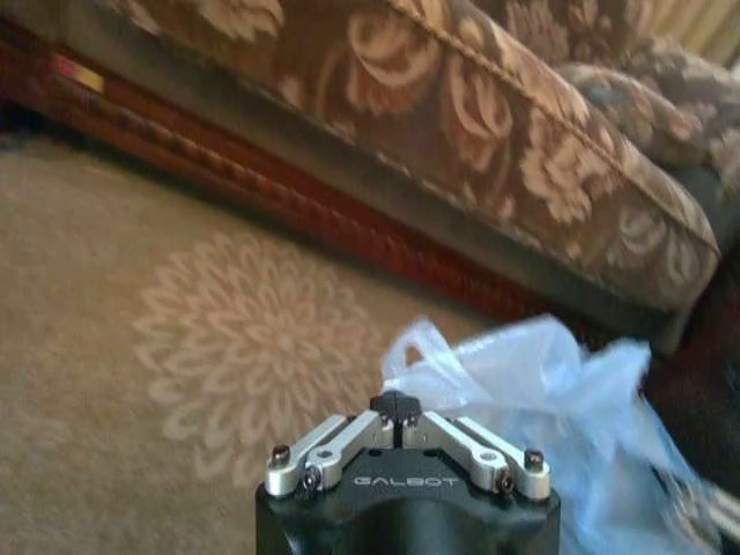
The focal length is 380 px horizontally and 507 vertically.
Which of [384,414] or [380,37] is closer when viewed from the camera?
[384,414]

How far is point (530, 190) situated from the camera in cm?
67.6

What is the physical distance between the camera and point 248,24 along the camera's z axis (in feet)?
1.612

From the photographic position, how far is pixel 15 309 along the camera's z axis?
0.465 m

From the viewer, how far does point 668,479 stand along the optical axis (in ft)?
0.958

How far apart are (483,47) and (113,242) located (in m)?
0.624

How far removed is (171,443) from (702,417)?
705 mm

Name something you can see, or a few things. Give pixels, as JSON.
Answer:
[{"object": "bag", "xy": [555, 394]}]

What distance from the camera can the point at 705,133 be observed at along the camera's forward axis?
3.275 feet

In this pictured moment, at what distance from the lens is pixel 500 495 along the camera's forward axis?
12.1 centimetres

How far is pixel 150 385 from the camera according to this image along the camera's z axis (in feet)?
1.612

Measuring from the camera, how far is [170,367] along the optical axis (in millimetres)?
518

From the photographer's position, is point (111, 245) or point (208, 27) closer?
point (208, 27)

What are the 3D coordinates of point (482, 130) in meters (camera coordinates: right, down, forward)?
(0.176, -0.187, 0.617)

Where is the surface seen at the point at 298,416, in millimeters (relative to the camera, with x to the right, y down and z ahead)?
(-118, 156, 580)

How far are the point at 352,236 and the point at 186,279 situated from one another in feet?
0.985

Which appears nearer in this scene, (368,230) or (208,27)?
(208,27)

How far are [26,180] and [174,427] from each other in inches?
15.62
